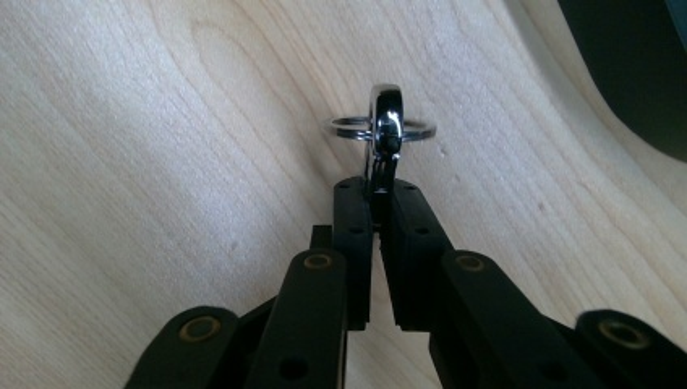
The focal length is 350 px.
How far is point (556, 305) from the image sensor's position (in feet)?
0.420

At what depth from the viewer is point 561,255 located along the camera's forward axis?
0.405 feet

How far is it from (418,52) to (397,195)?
4.6 cm

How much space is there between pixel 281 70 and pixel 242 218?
4.6 centimetres

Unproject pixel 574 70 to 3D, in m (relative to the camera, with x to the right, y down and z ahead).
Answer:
(0.072, -0.039, 0.109)

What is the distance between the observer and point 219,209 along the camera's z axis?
0.109 m

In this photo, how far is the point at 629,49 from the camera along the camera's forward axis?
0.302 ft

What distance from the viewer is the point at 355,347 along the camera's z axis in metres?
0.124

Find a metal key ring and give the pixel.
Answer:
(384, 123)

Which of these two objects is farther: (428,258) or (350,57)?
(350,57)

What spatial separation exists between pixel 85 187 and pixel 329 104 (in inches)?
3.01

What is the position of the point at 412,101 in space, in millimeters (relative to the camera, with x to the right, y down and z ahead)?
(21, -29, 107)

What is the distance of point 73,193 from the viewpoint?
103mm

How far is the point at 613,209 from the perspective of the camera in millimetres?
121

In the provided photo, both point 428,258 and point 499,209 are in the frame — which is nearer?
point 428,258

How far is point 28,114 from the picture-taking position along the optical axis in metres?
0.097

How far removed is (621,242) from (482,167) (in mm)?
61
